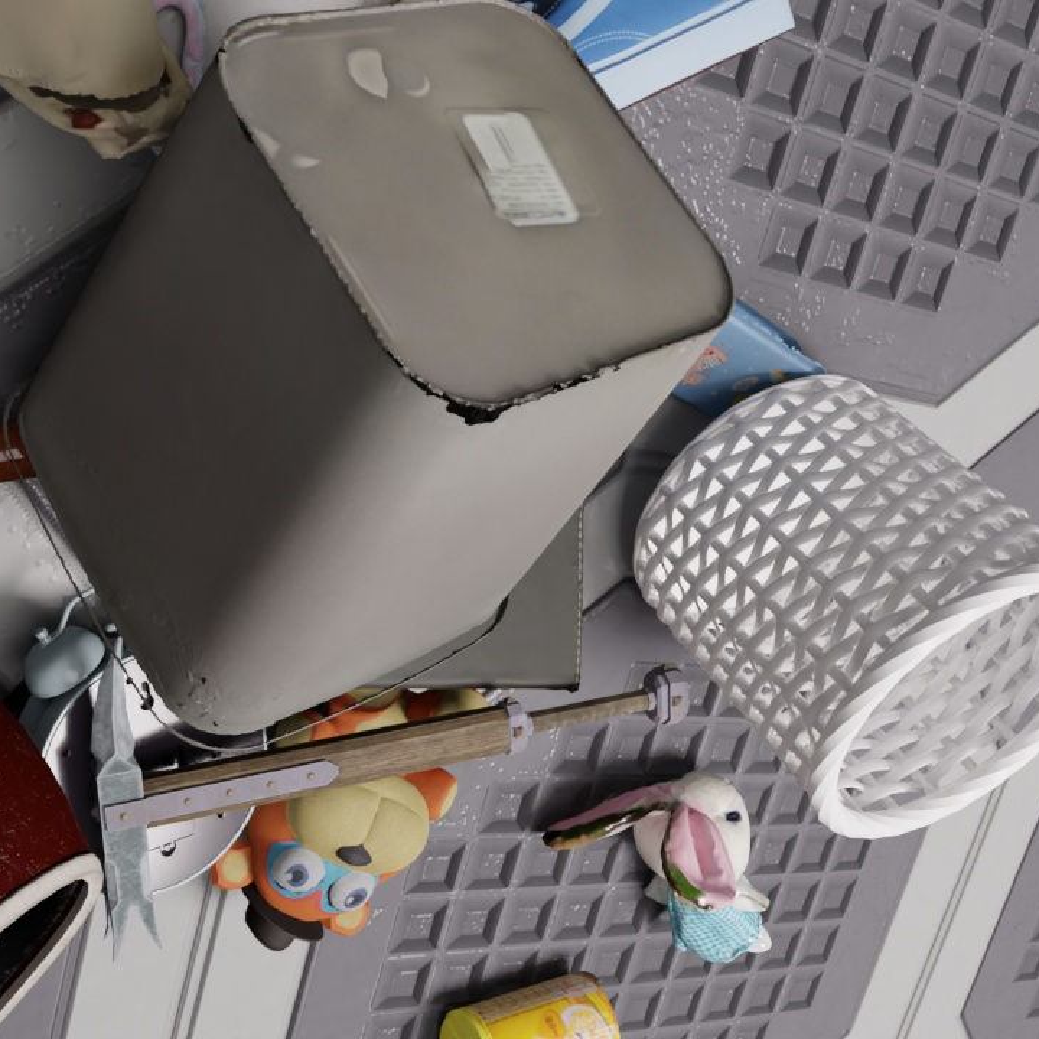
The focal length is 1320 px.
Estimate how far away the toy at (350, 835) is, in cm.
71.5
